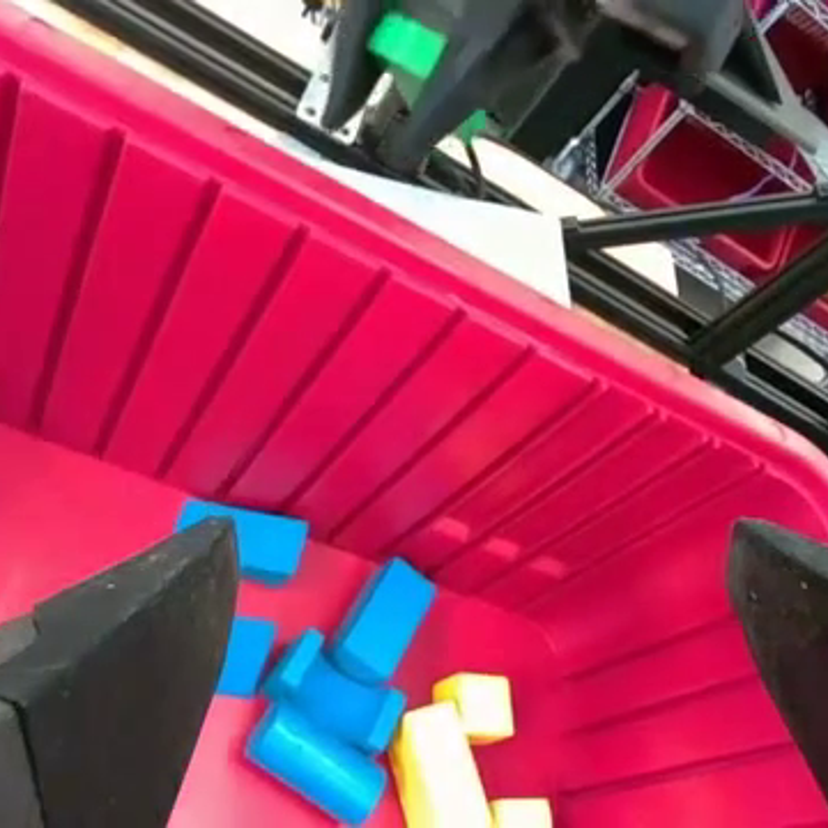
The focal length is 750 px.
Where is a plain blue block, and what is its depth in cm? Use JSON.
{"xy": [332, 773], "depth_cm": 33.1}
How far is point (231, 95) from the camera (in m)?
0.58
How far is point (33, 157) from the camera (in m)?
0.24
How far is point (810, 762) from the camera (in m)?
0.09
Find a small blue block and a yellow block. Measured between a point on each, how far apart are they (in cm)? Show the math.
Small blue block: pixel (251, 640), depth ≈ 35.5 cm
Yellow block: pixel (435, 769), depth ≈ 35.8 cm
Offset in the image plane ≈ 10.8 cm
Depth offset = 35.8 - 35.5 = 0.3 cm
Straight-line distance = √(offset in the image plane² + depth offset²) = √(10.8² + 0.3²) = 10.8 cm
